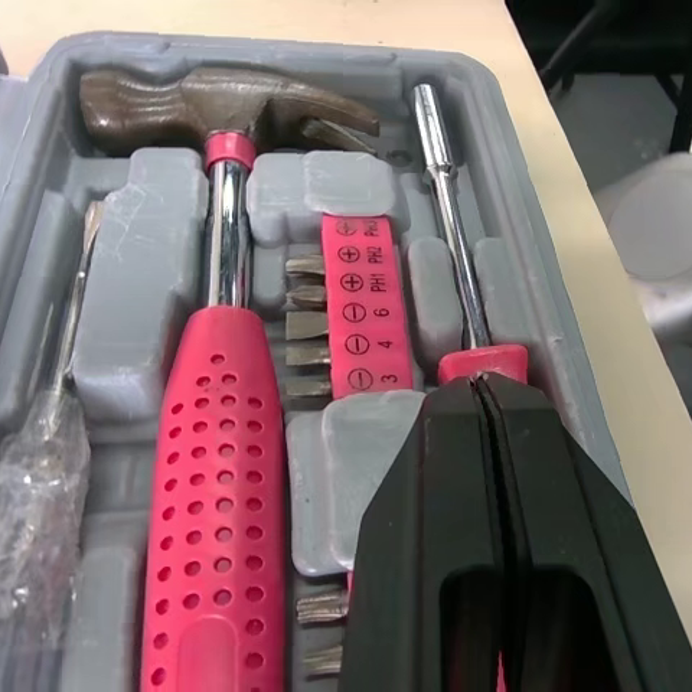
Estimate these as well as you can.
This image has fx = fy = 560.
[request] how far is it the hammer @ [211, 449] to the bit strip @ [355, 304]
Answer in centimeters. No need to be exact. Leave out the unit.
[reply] 4
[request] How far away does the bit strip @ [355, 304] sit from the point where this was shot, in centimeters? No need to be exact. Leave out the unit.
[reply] 12
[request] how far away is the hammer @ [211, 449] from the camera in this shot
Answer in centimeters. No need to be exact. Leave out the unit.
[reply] 10
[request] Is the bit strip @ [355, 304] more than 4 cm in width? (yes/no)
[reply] no
